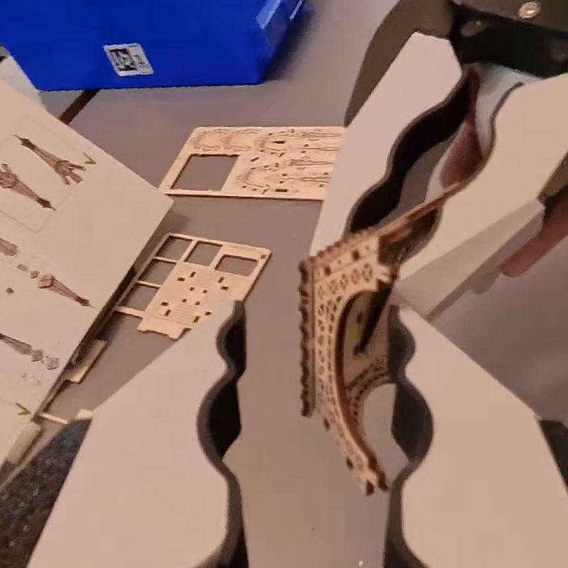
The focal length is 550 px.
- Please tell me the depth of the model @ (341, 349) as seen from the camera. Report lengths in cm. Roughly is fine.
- 14 centimeters
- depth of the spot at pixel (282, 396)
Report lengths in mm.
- 314 millimeters
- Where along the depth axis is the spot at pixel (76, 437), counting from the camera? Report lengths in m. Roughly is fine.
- 0.09 meters
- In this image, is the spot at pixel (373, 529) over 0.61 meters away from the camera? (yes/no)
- No
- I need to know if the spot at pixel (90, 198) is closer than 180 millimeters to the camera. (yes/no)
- No
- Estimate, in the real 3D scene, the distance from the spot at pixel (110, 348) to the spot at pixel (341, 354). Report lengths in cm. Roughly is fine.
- 26 centimeters
